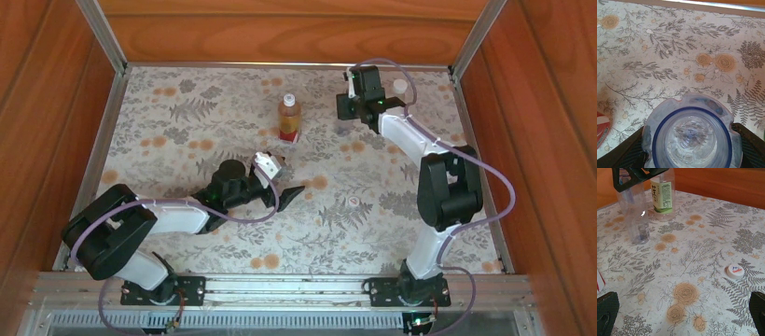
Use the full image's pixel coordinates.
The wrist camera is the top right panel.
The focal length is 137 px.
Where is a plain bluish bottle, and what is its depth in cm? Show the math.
Location: (693, 138)
Endpoints: (643, 130), (733, 130)
Size in the image = 733 - 643 = 90 px
Physical size ≈ 5.3 cm
Depth = focal length · physical size / size in the image = 137 · 5.3 / 90 = 8.1 cm
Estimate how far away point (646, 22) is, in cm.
29.3
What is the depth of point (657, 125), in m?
0.076
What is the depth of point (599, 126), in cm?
19.2
